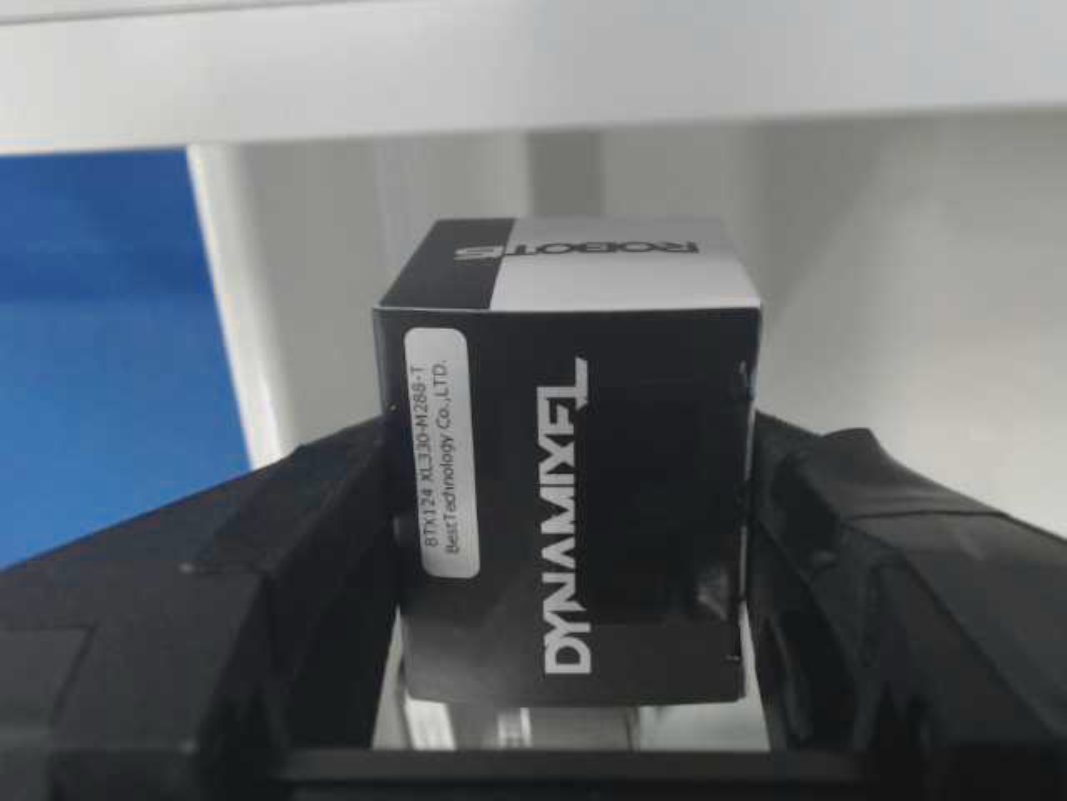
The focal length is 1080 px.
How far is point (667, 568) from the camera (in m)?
0.139
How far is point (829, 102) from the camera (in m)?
0.125
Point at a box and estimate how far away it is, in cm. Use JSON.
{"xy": [569, 359], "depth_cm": 12.8}
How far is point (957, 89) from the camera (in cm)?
12.3
